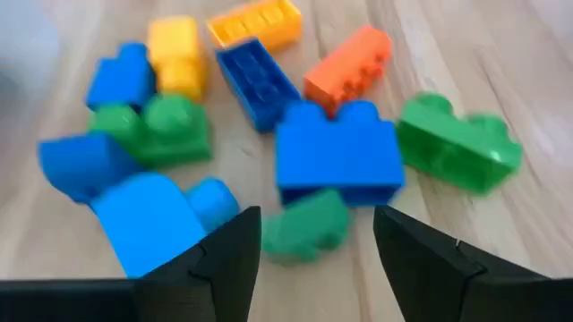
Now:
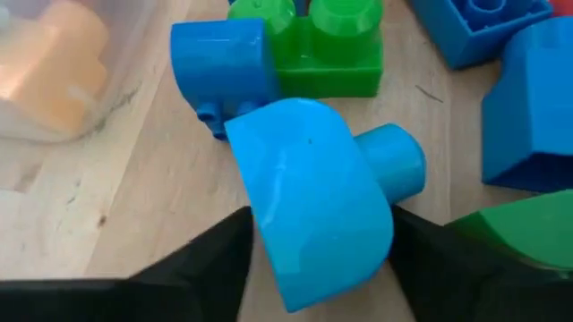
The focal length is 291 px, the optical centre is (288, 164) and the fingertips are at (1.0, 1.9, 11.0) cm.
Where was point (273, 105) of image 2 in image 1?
[123, 184]
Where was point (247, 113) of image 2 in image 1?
[106, 192]
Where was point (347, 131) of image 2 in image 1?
[177, 191]
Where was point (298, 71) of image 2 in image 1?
[150, 152]
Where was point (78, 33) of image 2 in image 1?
out of view
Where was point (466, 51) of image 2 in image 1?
[259, 124]
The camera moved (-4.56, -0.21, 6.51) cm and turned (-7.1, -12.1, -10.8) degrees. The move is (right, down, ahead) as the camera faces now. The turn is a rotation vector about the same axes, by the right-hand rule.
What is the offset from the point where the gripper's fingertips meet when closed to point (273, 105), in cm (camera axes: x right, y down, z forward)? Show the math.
Match in image 1: (123, 184)
Lens distortion: small
With the camera's turn undone = (123, 184) rotated by (7.1, 12.1, 10.8) degrees = (198, 125)
Parallax in x = 198 − 273 = -75 px
Pixels from centre = 198 − 288 = -90 px
Depth = (focal length × move right − pixels from centre × move ahead) / parallax = (291 × (-4.56) − (-90) × 6.51) / (-75) = (-1326.96 − (-585.9)) / (-75) = -741.06 / (-75) = 9.9 cm
Right of the camera = (x − centre x) × depth / focal length = (273 − 288) × 9.9 / 291 = -0.5 cm
Down from the camera = (y − centre y) × depth / focal length = (105 − 164) × 9.9 / 291 = -2.0 cm
Offset = (right, down, depth) − fingertips = (-0.5, -2.0, 9.9) − (1.0, 1.9, 11.0) = (-1.5, -3.9, -1.1) cm
Between the fingers? no
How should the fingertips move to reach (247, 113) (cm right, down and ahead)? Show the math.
Match in image 1: (106, 192)
Lens distortion: small
With the camera's turn undone = (106, 192) rotated by (7.1, 12.1, 10.8) degrees = (183, 129)
Parallax in x = 183 − 247 = -64 px
Pixels from centre = 183 − 288 = -105 px
Depth = (focal length × move right − pixels from centre × move ahead) / parallax = (291 × (-4.56) − (-105) × 6.51) / (-64) = (-1326.96 − (-683.55)) / (-64) = -643.41 / (-64) = 10.1 cm
Right of the camera = (x − centre x) × depth / focal length = (247 − 288) × 10.1 / 291 = -1.4 cm
Down from the camera = (y − centre y) × depth / focal length = (113 − 164) × 10.1 / 291 = -1.8 cm
Offset = (right, down, depth) − fingertips = (-1.4, -1.8, 10.1) − (1.0, 1.9, 11.0) = (-2.4, -3.7, -0.9) cm
Between the fingers? no
